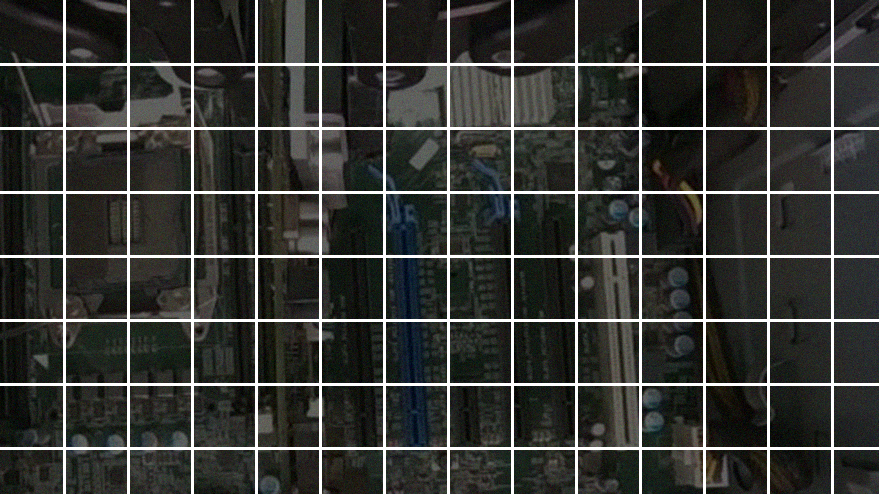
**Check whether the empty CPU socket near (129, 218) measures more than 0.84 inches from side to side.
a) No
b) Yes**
b) Yes

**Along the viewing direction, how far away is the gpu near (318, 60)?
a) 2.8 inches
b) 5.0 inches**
b) 5.0 inches

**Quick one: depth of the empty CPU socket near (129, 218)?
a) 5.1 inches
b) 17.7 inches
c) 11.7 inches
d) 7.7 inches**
c) 11.7 inches

